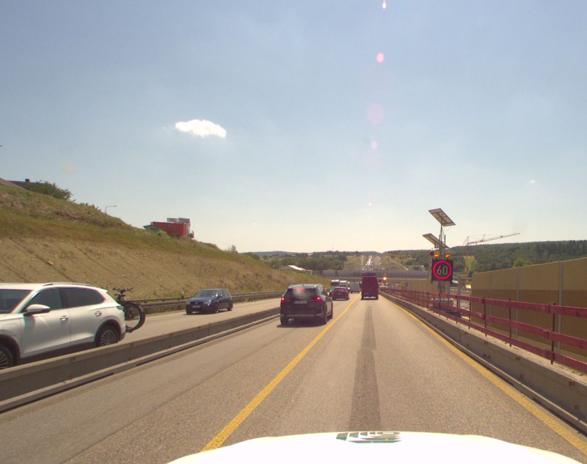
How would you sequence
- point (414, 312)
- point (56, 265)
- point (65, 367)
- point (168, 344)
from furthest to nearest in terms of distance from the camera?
point (56, 265), point (414, 312), point (168, 344), point (65, 367)

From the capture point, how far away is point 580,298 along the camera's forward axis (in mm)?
13420

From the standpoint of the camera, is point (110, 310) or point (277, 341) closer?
point (110, 310)

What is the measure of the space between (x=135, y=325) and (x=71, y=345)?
2.12 metres

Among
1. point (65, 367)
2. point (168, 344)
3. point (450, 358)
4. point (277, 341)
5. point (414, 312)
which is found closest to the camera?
point (65, 367)

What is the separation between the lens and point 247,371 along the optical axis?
7.00 m

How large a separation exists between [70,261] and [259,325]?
20.6 metres

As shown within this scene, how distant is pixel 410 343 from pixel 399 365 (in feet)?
9.29

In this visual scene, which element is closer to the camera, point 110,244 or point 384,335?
point 384,335

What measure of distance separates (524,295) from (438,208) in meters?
7.77

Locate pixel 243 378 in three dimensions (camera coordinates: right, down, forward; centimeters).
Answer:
(-79, 239, 646)

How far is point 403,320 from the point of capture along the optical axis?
15.8 meters

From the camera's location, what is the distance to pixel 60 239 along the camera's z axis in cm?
3357

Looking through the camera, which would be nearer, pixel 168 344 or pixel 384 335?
pixel 168 344

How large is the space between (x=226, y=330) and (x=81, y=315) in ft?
16.0

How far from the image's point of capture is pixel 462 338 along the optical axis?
27.7 ft

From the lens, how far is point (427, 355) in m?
7.87

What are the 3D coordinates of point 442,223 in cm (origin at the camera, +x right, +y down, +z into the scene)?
(1018, -68, 2534)

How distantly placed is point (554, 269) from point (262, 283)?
58.6 meters

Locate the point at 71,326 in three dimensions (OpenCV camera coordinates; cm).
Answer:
(-419, 187, 833)

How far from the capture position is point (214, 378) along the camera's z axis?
6.52 meters

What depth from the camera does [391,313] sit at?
20388 mm

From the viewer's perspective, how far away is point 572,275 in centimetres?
1415
